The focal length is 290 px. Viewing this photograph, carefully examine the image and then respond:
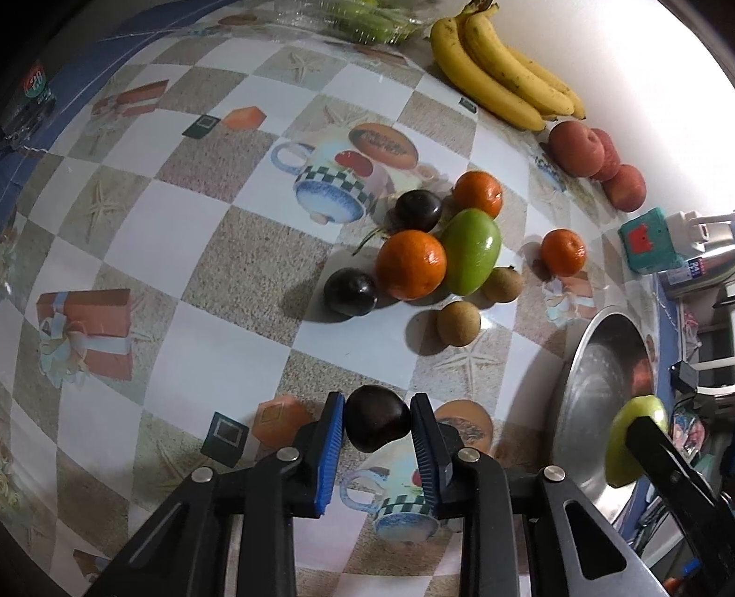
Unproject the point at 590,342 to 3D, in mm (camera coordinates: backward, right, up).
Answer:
(-204, 205, -36)

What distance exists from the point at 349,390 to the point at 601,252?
0.319 metres

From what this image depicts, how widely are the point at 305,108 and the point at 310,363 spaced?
0.601 ft

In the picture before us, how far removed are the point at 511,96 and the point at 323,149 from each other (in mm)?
222

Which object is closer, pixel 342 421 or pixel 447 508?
pixel 447 508

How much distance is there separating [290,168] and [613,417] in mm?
382

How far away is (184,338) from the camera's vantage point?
12.6 centimetres

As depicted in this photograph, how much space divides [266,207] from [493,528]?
6.92 inches

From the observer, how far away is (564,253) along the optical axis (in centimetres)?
18.5

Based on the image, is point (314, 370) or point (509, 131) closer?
point (314, 370)

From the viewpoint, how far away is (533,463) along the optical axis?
165 mm

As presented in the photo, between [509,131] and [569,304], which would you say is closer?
[569,304]

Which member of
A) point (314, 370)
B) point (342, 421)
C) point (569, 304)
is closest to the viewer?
point (342, 421)

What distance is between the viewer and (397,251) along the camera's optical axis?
0.453ft

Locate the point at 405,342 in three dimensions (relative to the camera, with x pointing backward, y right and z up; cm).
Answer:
(-15.9, 2.1, -2.5)

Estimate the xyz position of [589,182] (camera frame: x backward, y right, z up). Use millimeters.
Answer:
(-295, 312, 176)

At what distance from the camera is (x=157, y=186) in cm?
13.8

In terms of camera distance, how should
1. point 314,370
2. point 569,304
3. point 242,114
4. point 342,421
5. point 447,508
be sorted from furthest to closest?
point 569,304, point 242,114, point 314,370, point 342,421, point 447,508

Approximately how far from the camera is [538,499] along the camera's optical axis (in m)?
0.055

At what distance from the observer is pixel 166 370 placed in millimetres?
118

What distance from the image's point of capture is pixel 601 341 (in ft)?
0.693

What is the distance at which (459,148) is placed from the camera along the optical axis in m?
0.211

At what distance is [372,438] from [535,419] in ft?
0.467
